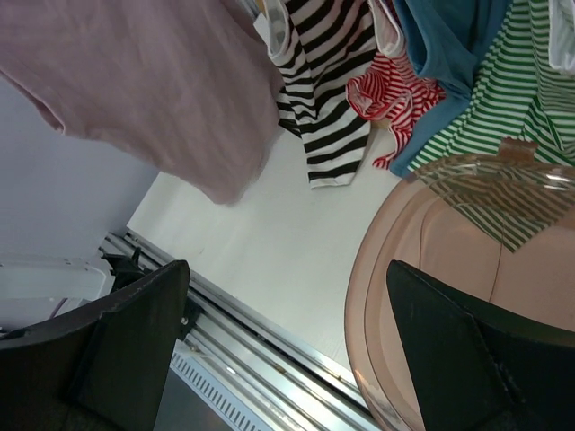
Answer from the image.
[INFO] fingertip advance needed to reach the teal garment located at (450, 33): 13.0 inches
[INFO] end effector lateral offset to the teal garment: Right by 7.2 inches
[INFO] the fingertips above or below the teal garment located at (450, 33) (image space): Below
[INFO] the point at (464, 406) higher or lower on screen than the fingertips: Lower
